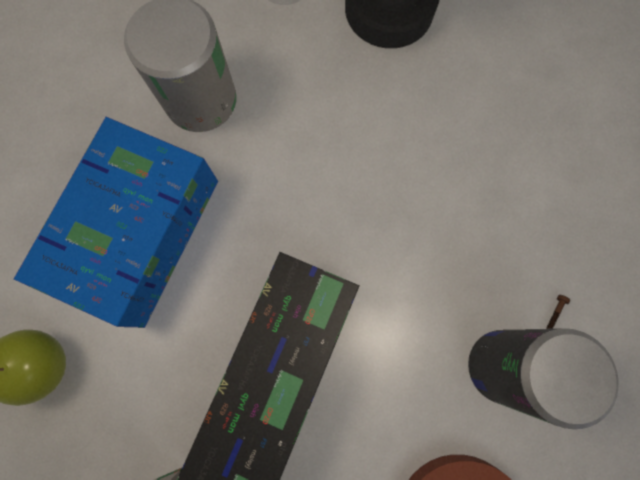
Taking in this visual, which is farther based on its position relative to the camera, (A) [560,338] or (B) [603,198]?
(B) [603,198]

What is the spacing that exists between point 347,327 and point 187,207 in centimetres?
18.2

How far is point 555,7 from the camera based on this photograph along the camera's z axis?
20.08 inches

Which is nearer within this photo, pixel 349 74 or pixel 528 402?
pixel 528 402

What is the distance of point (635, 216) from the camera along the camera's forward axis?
46.5 centimetres

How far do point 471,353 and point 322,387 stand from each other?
13.9 cm

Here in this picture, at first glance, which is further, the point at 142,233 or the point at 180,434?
the point at 180,434

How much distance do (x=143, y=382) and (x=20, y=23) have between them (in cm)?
39.7

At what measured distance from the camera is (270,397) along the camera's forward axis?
1.182 feet

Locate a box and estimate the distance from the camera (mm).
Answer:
[120, 226], 391 mm

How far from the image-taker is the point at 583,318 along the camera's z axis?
44.5cm

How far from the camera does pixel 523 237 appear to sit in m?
0.460

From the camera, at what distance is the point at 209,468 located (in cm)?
35.0

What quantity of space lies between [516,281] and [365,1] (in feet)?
1.023

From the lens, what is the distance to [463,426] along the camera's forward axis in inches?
16.74

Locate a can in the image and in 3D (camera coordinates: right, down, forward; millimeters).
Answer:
[182, 62], at (-108, -140, 372)

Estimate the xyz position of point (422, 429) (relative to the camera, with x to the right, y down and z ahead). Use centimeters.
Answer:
(9.2, 17.0, 42.4)

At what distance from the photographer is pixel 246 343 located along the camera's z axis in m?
0.368

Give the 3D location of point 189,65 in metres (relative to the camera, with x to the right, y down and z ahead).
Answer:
(-0.103, -0.137, 0.371)
